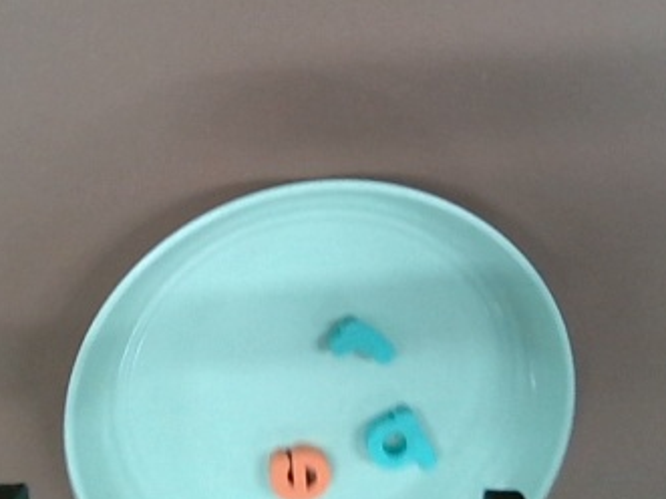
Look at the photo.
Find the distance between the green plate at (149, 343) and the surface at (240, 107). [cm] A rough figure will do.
10 centimetres

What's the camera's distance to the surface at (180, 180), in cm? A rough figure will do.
29 centimetres

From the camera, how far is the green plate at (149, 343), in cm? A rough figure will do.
30 centimetres

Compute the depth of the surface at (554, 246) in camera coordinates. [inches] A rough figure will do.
13 inches

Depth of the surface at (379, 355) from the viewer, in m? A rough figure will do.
0.32 metres

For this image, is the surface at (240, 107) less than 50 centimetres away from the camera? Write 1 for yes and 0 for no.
1

